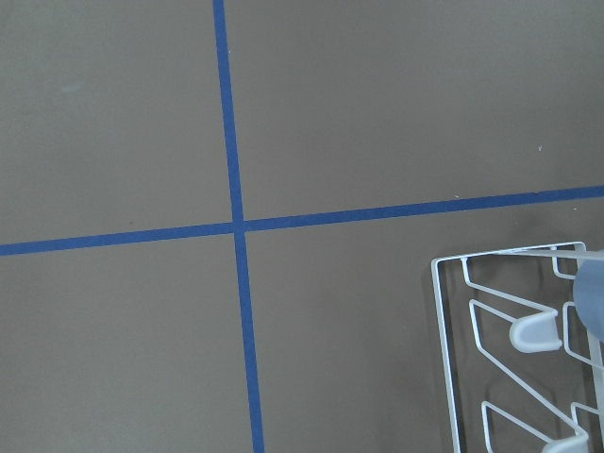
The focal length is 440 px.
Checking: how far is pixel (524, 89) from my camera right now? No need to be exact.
It's 40 cm away.

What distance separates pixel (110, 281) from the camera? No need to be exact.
Around 40 cm.

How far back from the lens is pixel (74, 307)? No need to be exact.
Somewhere near 40 cm.

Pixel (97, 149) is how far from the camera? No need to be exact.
It's roughly 40 cm from the lens.

